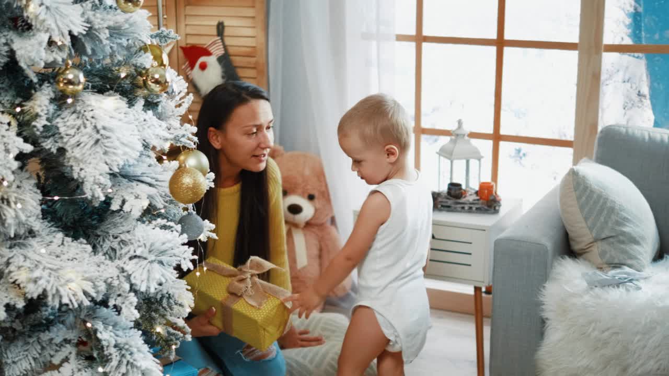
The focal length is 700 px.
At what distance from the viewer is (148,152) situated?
4.05ft

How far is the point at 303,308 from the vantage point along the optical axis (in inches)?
70.3

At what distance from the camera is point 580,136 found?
9.02 feet

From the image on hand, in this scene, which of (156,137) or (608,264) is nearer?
(156,137)

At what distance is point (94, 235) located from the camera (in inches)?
46.8

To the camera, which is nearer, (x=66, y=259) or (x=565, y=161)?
(x=66, y=259)

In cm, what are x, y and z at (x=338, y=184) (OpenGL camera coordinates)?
(2, 1, -296)

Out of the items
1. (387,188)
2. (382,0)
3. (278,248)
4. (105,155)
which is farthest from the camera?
(382,0)

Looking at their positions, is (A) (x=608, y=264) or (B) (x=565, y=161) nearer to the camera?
(A) (x=608, y=264)

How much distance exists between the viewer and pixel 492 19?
9.45 ft

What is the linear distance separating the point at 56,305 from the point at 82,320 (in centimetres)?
9

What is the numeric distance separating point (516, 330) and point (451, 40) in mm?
1388

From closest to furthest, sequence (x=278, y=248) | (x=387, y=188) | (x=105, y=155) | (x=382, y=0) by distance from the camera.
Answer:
1. (x=105, y=155)
2. (x=387, y=188)
3. (x=278, y=248)
4. (x=382, y=0)

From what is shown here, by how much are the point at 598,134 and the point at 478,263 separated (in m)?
0.62

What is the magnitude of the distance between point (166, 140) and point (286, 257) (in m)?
0.97

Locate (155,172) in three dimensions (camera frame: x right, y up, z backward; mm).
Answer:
(-314, 28, -1225)

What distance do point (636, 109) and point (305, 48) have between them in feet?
4.42

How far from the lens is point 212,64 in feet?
10.1

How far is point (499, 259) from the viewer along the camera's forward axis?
6.62 ft

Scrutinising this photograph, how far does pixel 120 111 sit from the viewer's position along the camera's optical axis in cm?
112

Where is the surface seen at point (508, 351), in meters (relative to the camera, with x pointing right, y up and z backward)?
(0.51, -0.48, -2.05)

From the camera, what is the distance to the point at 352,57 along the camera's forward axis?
2.89 meters

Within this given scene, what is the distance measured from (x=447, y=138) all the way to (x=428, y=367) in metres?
1.02
